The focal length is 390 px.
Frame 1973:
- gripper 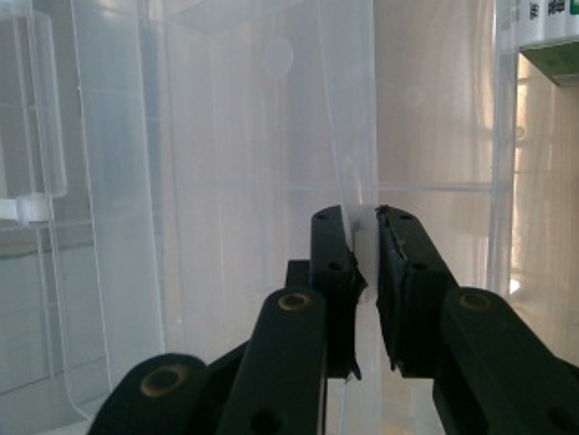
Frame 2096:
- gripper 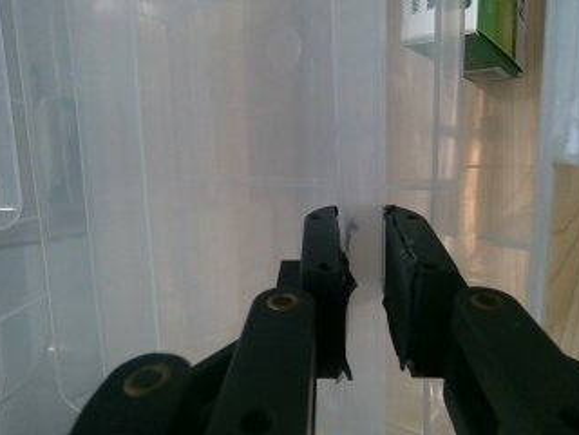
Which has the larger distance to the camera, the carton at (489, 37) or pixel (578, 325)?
pixel (578, 325)
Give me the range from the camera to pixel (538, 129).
19.7 cm
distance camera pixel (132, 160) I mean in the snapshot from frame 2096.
24.1 cm
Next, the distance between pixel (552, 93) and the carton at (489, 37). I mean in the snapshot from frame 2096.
3.8 cm
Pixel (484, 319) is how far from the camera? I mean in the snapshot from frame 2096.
6.4 cm
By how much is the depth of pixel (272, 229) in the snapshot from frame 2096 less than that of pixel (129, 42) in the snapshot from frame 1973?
3.1 cm
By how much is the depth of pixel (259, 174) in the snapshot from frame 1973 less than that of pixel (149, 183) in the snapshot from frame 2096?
3.5 cm
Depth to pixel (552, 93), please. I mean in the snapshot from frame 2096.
11.4 cm
